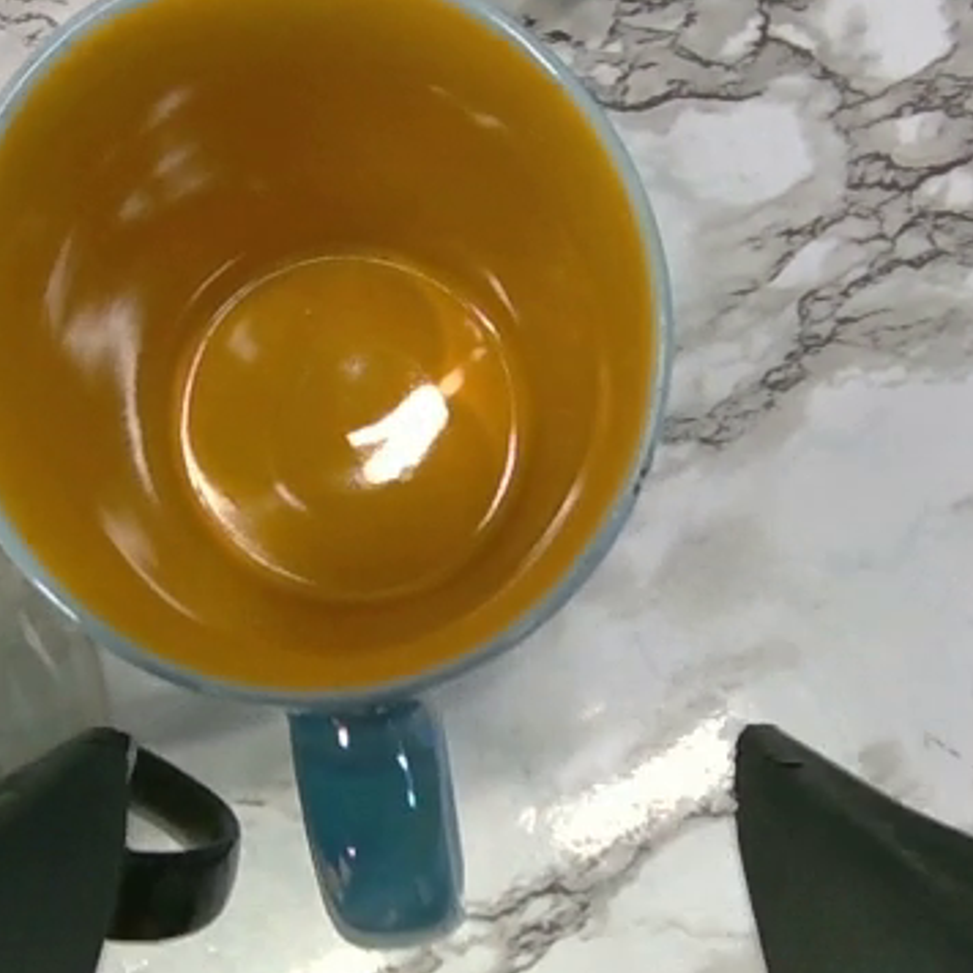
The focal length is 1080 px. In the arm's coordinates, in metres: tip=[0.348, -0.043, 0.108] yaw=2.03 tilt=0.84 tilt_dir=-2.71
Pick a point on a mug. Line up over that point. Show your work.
Mug: at (225, 165)
Spot straight below the gripper: (428, 757)
Gap right in the picture ≈ -0.026 m
Gap up in the picture ≈ 0.079 m
Picture right, in the arm's axes = (cos(yaw), sin(yaw)) = (cos(2.03), sin(2.03)) = (-0.443, 0.896)
Picture up, in the arm's axes = (-sin(yaw), cos(yaw)) = (-0.896, -0.443)
Move = gap right * picture right + gap up * picture up = -0.026 * (-0.443, 0.896) + 0.079 * (-0.896, -0.443) = (-0.059, -0.058) m
Goal = tip + move = (0.348, -0.043) + (-0.059, -0.058) = (0.289, -0.101) m
Length of the move = sqrt((-0.059)^2 + (-0.058)^2) = 0.083 m
Lined up to begin with (within 0.02 m)? 0.083 >= 0.02, so no
